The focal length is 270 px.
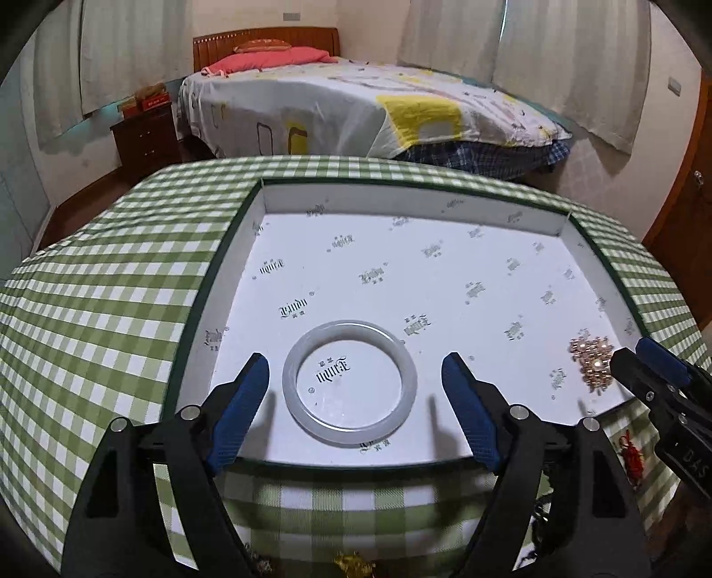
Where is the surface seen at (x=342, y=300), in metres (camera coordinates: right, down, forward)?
(-0.009, 0.009, 0.175)

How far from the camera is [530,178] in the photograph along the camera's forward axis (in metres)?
1.364

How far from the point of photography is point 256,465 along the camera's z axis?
0.105 metres

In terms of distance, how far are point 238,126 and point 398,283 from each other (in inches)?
34.56

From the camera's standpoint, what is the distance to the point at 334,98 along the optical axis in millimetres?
400

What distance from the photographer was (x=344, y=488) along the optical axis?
10.2 centimetres

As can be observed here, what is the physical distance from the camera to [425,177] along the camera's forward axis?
1.135 ft

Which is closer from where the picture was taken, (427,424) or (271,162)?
(427,424)

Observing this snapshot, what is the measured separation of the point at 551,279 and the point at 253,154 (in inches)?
32.40

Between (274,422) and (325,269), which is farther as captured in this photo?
(325,269)

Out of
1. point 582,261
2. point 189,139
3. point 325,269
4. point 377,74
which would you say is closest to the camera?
point 325,269

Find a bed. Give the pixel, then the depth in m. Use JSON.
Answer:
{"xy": [356, 102], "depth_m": 0.372}

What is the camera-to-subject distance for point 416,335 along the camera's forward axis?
0.528ft

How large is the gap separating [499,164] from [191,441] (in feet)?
2.929

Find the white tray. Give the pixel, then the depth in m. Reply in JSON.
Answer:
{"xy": [445, 200], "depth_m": 0.232}

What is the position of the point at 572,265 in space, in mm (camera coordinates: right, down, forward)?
(226, -23, 222)

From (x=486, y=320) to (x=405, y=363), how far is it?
0.071 m

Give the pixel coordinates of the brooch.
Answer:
(590,358)

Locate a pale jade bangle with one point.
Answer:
(350, 383)

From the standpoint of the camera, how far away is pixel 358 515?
93 mm

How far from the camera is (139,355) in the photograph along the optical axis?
13.3 cm
